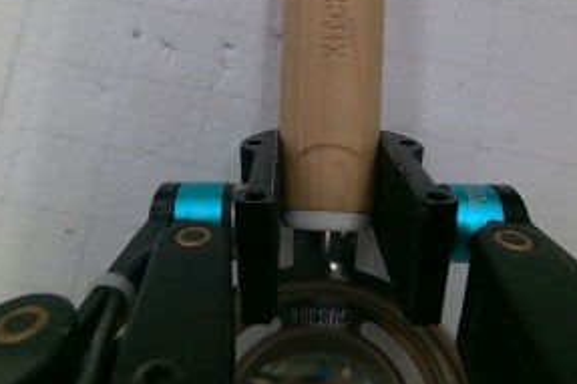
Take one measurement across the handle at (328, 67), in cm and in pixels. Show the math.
Physical size ~ 2.0 cm
Endpoints: (283, 66), (381, 69)
Size in pixels = sqrt((381 - 283)**2 + (69 - 66)**2) = 98 px
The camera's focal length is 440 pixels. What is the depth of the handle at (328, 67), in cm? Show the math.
Distance from the camera = focal length * physical size / size in pixels = 440 * 2.0 / 98 = 9.0 cm
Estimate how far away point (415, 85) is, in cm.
11.6
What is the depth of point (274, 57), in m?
0.117
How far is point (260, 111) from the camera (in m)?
0.116
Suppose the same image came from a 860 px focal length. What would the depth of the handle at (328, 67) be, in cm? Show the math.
Distance from the camera = focal length * physical size / size in pixels = 860 * 2.0 / 98 = 17.6 cm
